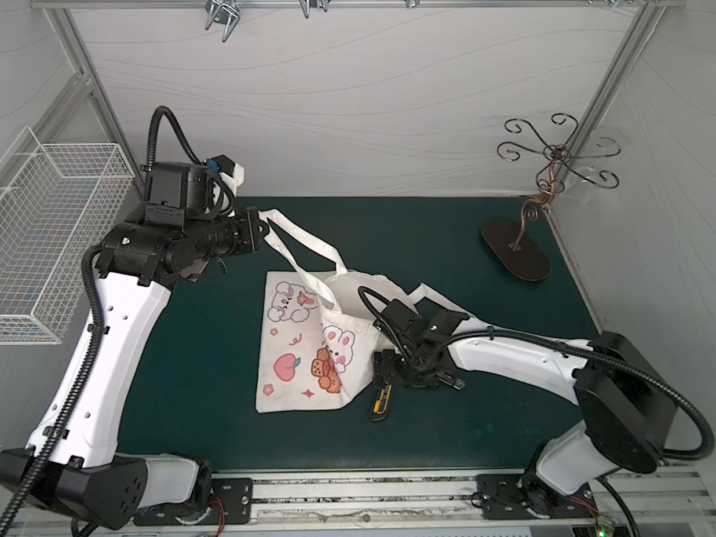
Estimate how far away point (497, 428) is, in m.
0.842
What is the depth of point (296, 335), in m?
0.953
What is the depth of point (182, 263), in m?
0.486
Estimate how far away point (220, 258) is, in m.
0.609
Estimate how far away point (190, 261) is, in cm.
50.2
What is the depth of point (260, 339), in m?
0.952
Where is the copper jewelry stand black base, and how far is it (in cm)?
(502, 238), 111.1 cm
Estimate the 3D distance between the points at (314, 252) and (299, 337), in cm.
24.5
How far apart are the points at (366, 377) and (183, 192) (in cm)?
52.5
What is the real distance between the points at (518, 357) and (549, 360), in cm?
4.2
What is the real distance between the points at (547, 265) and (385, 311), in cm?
58.5
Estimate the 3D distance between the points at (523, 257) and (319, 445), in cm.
67.6
